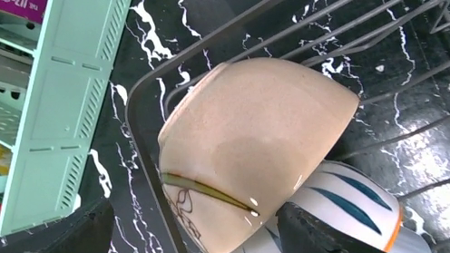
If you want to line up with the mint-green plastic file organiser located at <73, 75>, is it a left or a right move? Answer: left
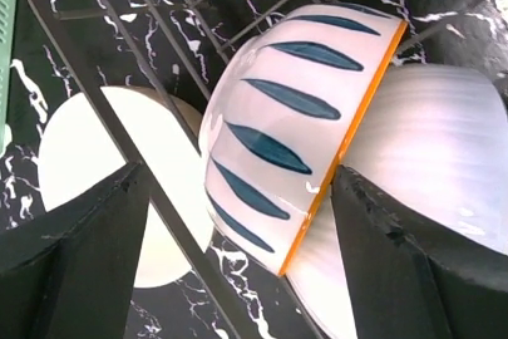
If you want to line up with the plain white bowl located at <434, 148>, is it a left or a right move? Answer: right
